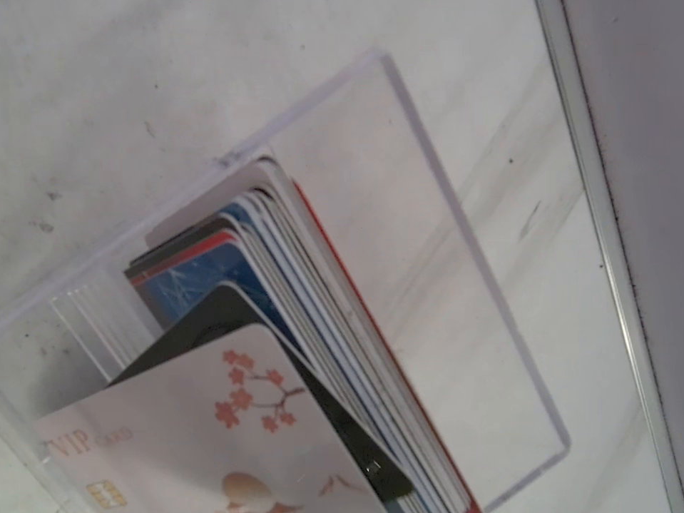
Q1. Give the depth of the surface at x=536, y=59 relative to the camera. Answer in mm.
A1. roughly 211 mm

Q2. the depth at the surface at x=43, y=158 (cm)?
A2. roughly 13 cm

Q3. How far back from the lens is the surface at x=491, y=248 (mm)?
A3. roughly 203 mm

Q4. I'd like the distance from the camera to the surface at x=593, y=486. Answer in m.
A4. roughly 0.23 m

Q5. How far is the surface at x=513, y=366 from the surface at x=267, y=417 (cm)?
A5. roughly 15 cm

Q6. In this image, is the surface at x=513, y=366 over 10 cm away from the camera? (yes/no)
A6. yes

